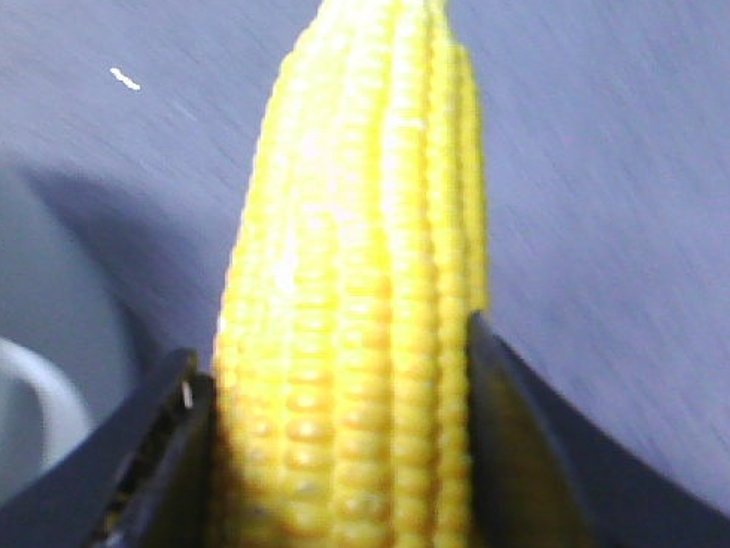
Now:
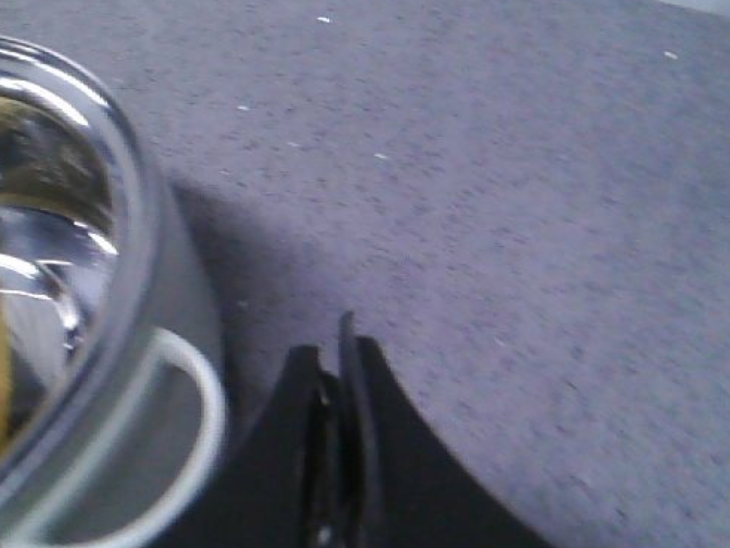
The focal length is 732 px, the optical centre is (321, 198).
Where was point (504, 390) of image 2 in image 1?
hidden
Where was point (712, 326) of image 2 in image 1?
[663, 246]
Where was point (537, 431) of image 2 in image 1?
hidden
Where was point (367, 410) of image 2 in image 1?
on the gripper
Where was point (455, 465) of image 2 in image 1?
on the gripper
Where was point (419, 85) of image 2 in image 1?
hidden
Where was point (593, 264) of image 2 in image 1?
[530, 197]
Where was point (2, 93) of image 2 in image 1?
out of view
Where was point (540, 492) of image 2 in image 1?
hidden
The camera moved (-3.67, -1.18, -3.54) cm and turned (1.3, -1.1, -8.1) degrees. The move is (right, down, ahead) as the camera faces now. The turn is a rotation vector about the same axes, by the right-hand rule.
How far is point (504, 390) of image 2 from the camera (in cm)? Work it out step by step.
Match in image 1: hidden, so can't triangulate
Depth ≈ 33.9 cm
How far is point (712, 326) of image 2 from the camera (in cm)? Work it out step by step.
Match in image 1: (663, 246)
Lens distortion: small
Without the rotation = (663, 246) rotated by (-1.3, 1.1, 8.1) degrees = (670, 312)
Shift in x = 670 − 712 = -42 px
Pixels from centre = 670 − 321 = 349 px
Depth = (focal length × move right − pixels from centre × move ahead) ÷ shift = (732 × (-3.67) − 349 × (-3.54)) ÷ (-42) = (-2686.44 − (-1235.46)) ÷ (-42) = -1450.98 ÷ (-42) = 34.5 cm
